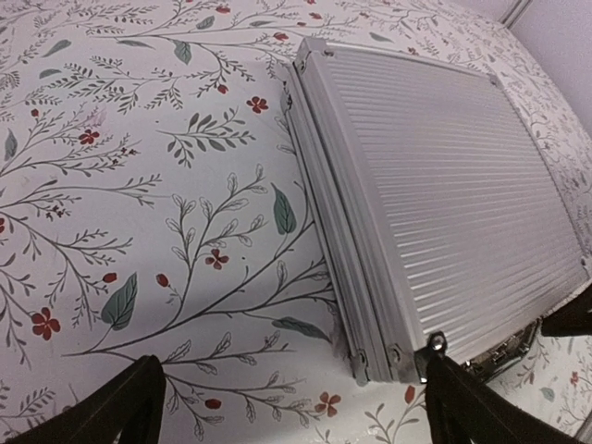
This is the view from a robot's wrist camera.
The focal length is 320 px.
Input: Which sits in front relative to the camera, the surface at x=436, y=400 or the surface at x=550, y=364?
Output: The surface at x=436, y=400
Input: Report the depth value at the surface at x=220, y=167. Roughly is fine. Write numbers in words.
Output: One hundred ninety-nine millimetres
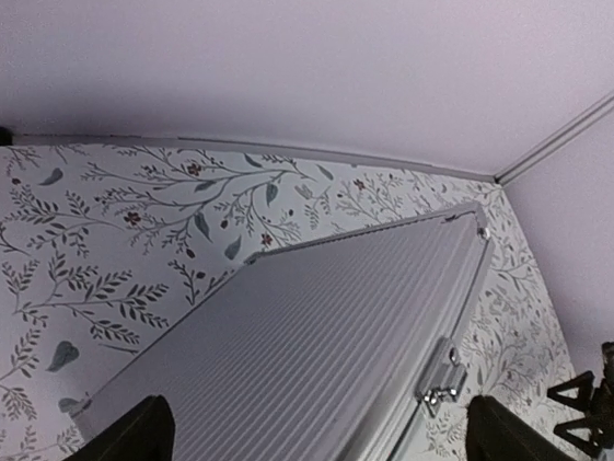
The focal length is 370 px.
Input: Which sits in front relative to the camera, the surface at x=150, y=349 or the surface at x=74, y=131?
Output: The surface at x=150, y=349
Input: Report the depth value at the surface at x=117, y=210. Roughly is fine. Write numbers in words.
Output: Three hundred twenty-five millimetres
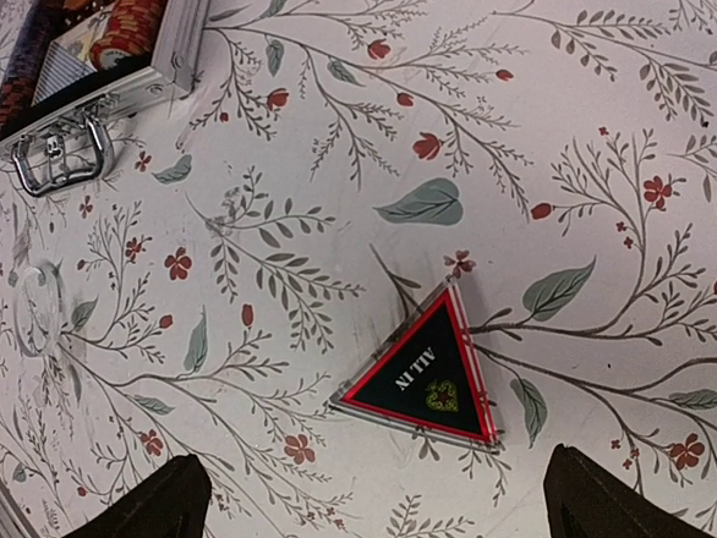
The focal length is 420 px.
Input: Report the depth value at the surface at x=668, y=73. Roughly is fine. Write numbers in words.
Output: One hundred thirty-five millimetres
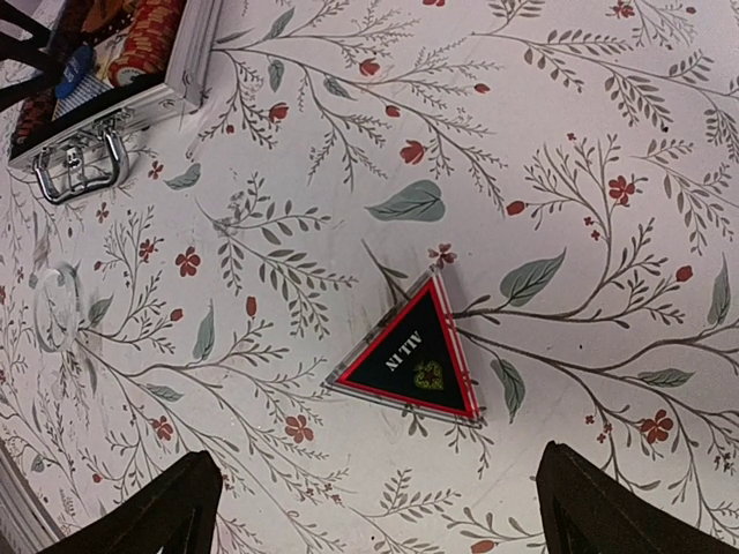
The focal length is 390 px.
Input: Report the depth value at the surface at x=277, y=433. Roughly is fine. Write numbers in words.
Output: One hundred seventy-four millimetres
